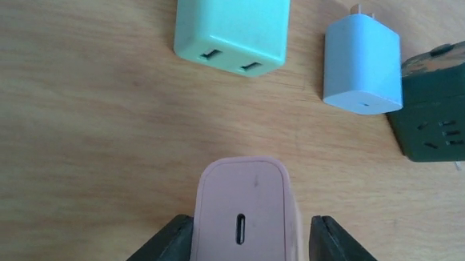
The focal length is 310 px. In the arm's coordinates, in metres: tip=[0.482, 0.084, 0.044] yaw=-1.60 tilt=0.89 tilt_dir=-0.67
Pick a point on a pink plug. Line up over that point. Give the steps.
Pink plug: at (242, 244)
Spot straight below the gripper: (254, 231)
Gap right in the image: about -0.010 m
Gap up in the image: about -0.001 m
Image right, in the arm's axes = (cos(yaw), sin(yaw)) = (cos(-1.60), sin(-1.60)) = (-0.029, -1.000)
Image up, in the arm's axes = (-sin(yaw), cos(yaw)) = (1.000, -0.029)
Move = gap right * image right + gap up * image up = -0.010 * (-0.029, -1.000) + (-0.001) * (1.000, -0.029) = (-0.001, 0.010) m
Target = tip + move = (0.482, 0.084) + (-0.001, 0.010) = (0.481, 0.094) m
Distance to move = sqrt((-0.001)^2 + 0.010^2) = 0.010 m
Lined up already (within 0.02 m)? 0.010 < 0.02, so yes
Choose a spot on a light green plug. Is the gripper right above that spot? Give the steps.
Light green plug: at (234, 11)
Spot straight below the gripper: (254, 231)
Gap right in the image: about -0.006 m
Gap up in the image: about 0.075 m
Image right, in the arm's axes = (cos(yaw), sin(yaw)) = (cos(-1.60), sin(-1.60)) = (-0.029, -1.000)
Image up, in the arm's axes = (-sin(yaw), cos(yaw)) = (1.000, -0.029)
Move = gap right * image right + gap up * image up = -0.006 * (-0.029, -1.000) + 0.075 * (1.000, -0.029) = (0.075, 0.004) m
Target = tip + move = (0.482, 0.084) + (0.075, 0.004) = (0.557, 0.088) m
Distance to move = sqrt(0.075^2 + 0.004^2) = 0.075 m
Lined up (within 0.02 m)? 0.075 >= 0.02, so no
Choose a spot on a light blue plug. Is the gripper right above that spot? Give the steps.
Light blue plug: at (362, 67)
Spot straight below the gripper: (254, 231)
Gap right in the image: about 0.067 m
Gap up in the image: about 0.071 m
Image right, in the arm's axes = (cos(yaw), sin(yaw)) = (cos(-1.60), sin(-1.60)) = (-0.029, -1.000)
Image up, in the arm's axes = (-sin(yaw), cos(yaw)) = (1.000, -0.029)
Move = gap right * image right + gap up * image up = 0.067 * (-0.029, -1.000) + 0.071 * (1.000, -0.029) = (0.069, -0.069) m
Target = tip + move = (0.482, 0.084) + (0.069, -0.069) = (0.551, 0.015) m
Distance to move = sqrt(0.069^2 + (-0.069)^2) = 0.098 m
Lined up (within 0.02 m)? 0.098 >= 0.02, so no
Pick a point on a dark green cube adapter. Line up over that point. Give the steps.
Dark green cube adapter: at (454, 102)
Spot straight below the gripper: (254, 231)
Gap right in the image: about 0.123 m
Gap up in the image: about 0.060 m
Image right, in the arm's axes = (cos(yaw), sin(yaw)) = (cos(-1.60), sin(-1.60)) = (-0.029, -1.000)
Image up, in the arm's axes = (-sin(yaw), cos(yaw)) = (1.000, -0.029)
Move = gap right * image right + gap up * image up = 0.123 * (-0.029, -1.000) + 0.060 * (1.000, -0.029) = (0.056, -0.125) m
Target = tip + move = (0.482, 0.084) + (0.056, -0.125) = (0.538, -0.041) m
Distance to move = sqrt(0.056^2 + (-0.125)^2) = 0.137 m
Lined up already (within 0.02 m)? 0.137 >= 0.02, so no
